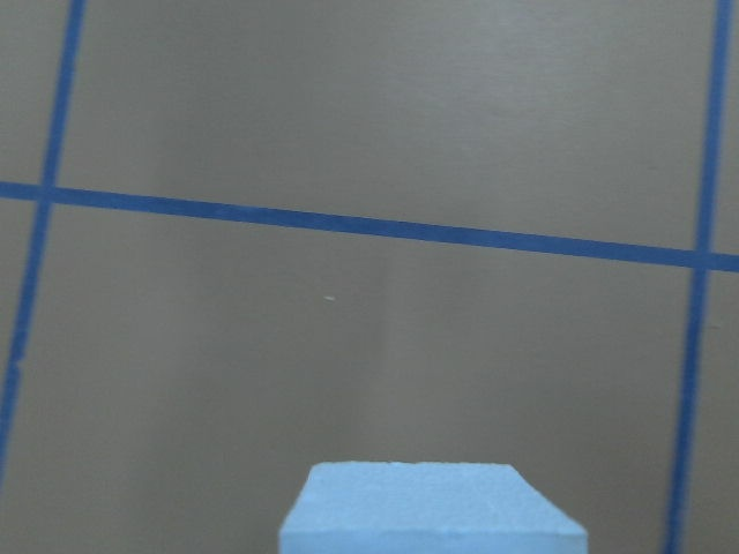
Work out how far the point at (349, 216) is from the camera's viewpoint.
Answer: The estimated depth of the point at (349, 216) from the camera is 319 millimeters.
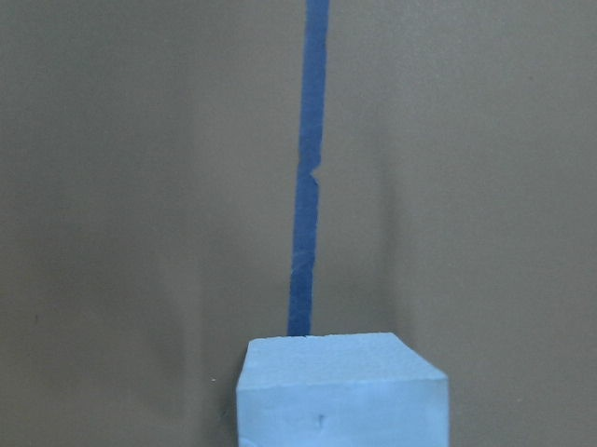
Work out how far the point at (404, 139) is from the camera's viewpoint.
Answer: The estimated depth of the point at (404, 139) from the camera is 184 millimeters.
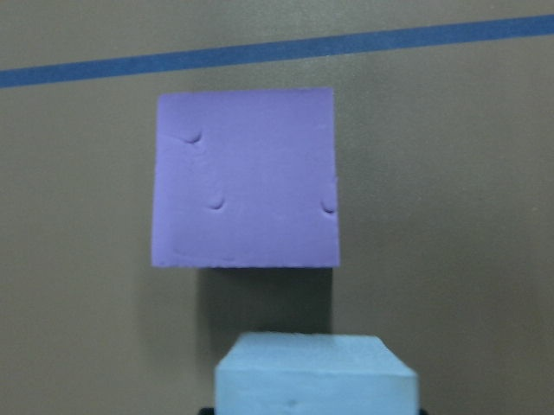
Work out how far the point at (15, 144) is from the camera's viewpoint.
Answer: The estimated depth of the point at (15, 144) from the camera is 209 millimeters.
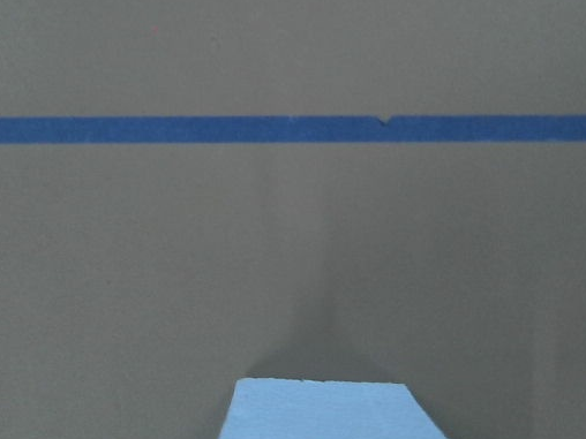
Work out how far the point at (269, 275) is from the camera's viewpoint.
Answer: The estimated depth of the point at (269, 275) from the camera is 195 millimeters.
